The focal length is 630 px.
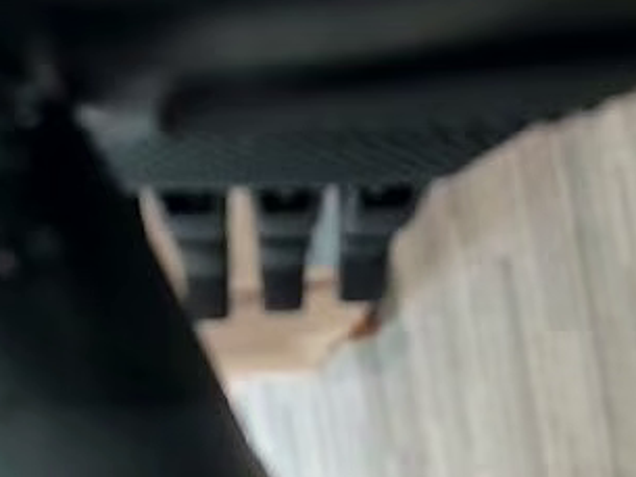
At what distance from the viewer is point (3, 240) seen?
0.064 metres

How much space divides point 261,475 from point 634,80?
67 millimetres

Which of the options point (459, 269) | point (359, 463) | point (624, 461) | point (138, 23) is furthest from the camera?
point (359, 463)

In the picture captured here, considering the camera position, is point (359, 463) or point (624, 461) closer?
point (624, 461)

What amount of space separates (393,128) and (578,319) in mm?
736

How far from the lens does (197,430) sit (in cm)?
7.4

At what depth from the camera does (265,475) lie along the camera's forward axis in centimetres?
8.6

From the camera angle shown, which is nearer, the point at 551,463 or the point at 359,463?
the point at 551,463

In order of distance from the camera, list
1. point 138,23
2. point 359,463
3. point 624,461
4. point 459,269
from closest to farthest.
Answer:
point 138,23, point 624,461, point 459,269, point 359,463

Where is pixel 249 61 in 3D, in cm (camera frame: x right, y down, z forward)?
(-0.7, -1.7, 6.3)

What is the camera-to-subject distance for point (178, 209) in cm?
11.8

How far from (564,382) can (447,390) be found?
19.5 cm

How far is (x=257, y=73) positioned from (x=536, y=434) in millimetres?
822

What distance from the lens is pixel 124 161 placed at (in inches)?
3.16

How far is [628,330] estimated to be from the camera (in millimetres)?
692

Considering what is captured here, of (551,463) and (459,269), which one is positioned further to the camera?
(459,269)

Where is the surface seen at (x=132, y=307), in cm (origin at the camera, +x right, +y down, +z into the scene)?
(-2.2, 0.8, 7.2)

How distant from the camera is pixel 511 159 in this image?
81.3cm

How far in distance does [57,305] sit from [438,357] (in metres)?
0.900

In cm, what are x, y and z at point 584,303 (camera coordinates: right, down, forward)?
(30.4, 7.7, 73.5)

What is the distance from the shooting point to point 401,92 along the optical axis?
0.068 meters

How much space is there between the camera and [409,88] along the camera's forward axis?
6.8cm
